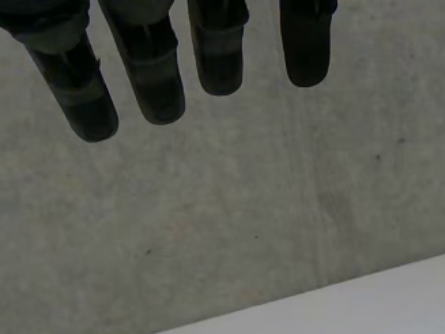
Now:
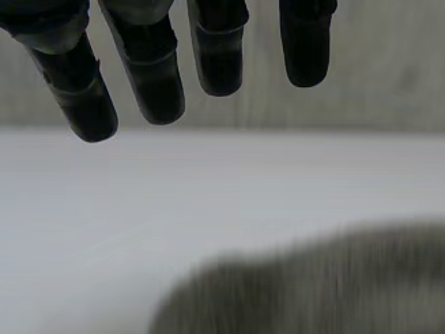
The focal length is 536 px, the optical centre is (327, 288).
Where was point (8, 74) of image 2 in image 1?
[126, 293]
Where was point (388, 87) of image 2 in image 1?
[441, 214]
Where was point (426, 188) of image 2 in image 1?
out of view
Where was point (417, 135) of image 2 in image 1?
out of view
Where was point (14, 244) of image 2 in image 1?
out of view
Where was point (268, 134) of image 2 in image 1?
[347, 282]
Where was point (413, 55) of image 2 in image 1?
out of view
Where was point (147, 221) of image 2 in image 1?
out of view
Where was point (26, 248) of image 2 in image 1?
out of view
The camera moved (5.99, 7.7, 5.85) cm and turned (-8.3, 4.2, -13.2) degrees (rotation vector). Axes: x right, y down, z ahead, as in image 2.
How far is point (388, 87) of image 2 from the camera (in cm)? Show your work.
Match in image 1: (441, 214)
Lens distortion: small
Without the rotation = (441, 214) rotated by (8.3, -4.2, 13.2) degrees = (426, 159)
Disparity in y = 159 - 87 = 72 px
Pixels from centre = 159 - 288 = -129 px
Depth = (focal length * move down - pixels from centre * move ahead) / disparity = (536 * 7.7 - (-129) * 5.85) / 72 = (4127.2 - (-754.65)) / 72 = 4881.85 / 72 = 67.8 cm
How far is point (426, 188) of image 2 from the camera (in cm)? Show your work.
Match in image 1: out of view, so can't triangulate
Depth by eye: about 54.7 cm
